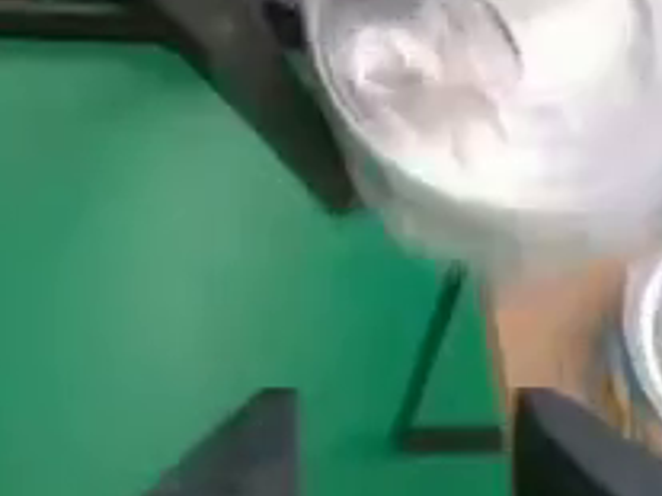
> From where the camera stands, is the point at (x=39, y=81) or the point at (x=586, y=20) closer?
The point at (x=586, y=20)
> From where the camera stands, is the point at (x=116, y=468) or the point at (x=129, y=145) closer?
The point at (x=116, y=468)
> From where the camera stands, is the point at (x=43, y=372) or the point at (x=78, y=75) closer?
The point at (x=43, y=372)
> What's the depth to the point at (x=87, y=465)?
Roughly 41.5 centimetres
